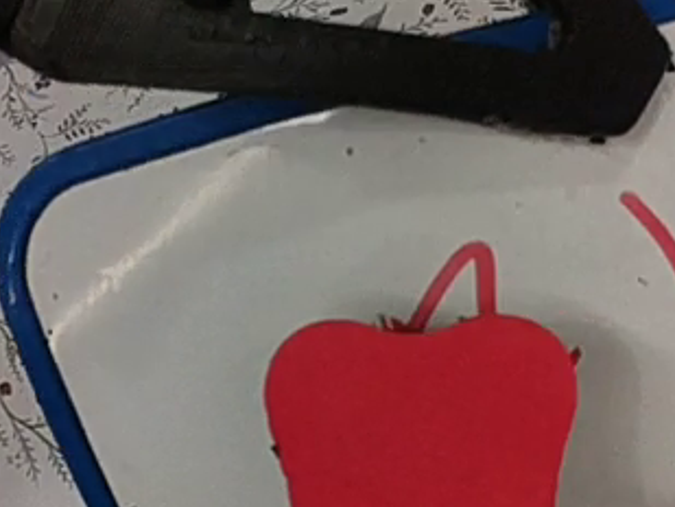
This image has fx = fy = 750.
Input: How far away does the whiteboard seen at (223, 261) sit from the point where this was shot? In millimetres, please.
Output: 107 millimetres
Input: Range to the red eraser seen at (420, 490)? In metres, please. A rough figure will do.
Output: 0.08 metres
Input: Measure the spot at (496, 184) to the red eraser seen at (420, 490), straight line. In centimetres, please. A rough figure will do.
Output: 4 centimetres
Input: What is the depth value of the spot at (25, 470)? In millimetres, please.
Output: 280 millimetres
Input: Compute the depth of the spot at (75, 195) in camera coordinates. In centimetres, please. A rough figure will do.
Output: 11 centimetres
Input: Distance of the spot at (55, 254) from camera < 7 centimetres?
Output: no
